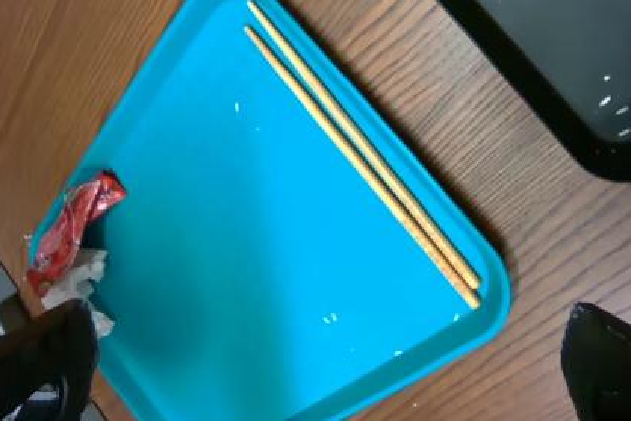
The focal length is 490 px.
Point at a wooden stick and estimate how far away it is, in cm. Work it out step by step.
Position in the image: (312, 82)
Endpoints: (247, 1), (478, 286)
Apparent size = √((478 − 247)² + (286 − 1)²) = 367 px
True size ≈ 24.3 cm
Distance from the camera = focal length × true size / apparent size = 490 × 24.3 / 367 = 32.4 cm
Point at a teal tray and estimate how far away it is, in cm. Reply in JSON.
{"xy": [276, 296], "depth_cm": 39.4}
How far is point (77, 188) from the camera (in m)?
0.437
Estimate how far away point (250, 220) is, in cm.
38.6
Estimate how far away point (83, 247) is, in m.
0.489
